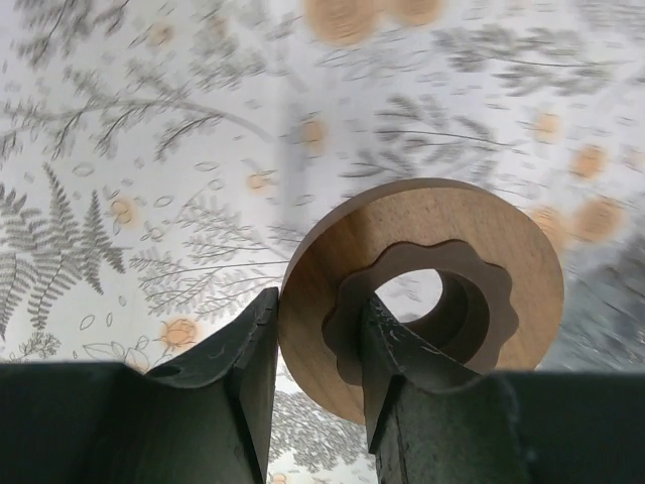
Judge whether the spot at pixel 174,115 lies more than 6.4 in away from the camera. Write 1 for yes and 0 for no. 1
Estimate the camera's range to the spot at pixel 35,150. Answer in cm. 21.0 cm
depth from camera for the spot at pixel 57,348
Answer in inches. 9.5 in
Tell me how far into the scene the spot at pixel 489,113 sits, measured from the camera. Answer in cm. 22.7 cm
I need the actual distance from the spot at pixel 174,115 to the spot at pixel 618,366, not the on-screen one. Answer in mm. 342 mm
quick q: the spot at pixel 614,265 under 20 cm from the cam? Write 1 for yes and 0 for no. 0
